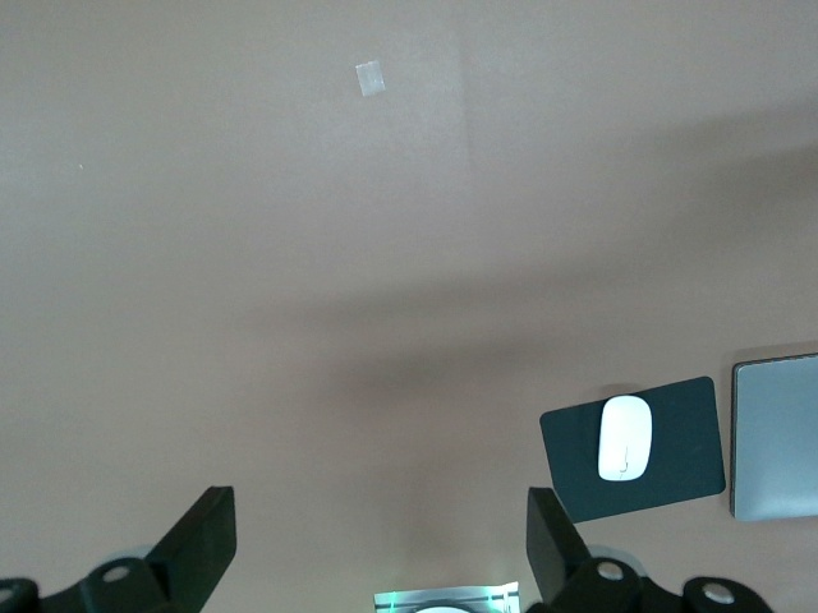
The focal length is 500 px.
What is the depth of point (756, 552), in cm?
63.6
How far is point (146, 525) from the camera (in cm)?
65.7
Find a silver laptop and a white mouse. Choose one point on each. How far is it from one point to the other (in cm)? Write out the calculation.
Silver laptop: pixel (773, 484), depth ~ 60.1 cm
White mouse: pixel (626, 431), depth ~ 57.6 cm
Offset across the image ~ 20.5 cm
Depth offset = 60.1 - 57.6 = 2.5 cm
Total distance = sqrt(offset across the image**2 + depth offset**2) = sqrt(20.5**2 + 2.5**2) = 20.7 cm
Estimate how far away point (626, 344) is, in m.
0.568
